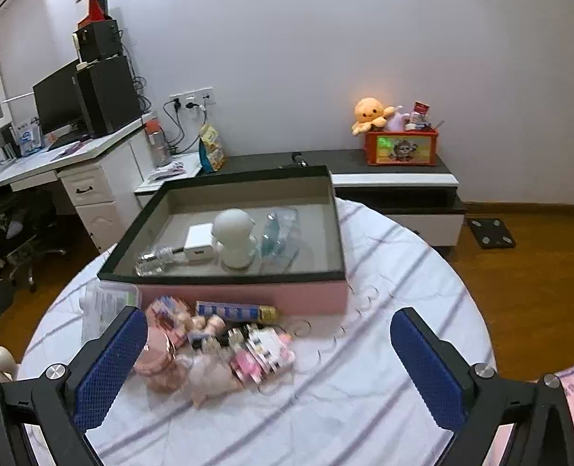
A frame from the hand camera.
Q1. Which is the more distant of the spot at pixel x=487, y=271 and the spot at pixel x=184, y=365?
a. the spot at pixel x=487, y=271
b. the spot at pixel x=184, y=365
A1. a

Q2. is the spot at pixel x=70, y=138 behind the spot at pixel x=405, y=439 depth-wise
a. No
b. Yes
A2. b

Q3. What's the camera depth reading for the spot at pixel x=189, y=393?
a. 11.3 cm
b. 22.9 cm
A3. b

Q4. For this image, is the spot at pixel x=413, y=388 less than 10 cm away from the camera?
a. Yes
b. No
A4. b

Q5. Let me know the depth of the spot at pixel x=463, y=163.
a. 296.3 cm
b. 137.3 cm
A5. b

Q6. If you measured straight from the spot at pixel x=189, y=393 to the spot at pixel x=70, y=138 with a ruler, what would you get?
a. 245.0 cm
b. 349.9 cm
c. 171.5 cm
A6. c

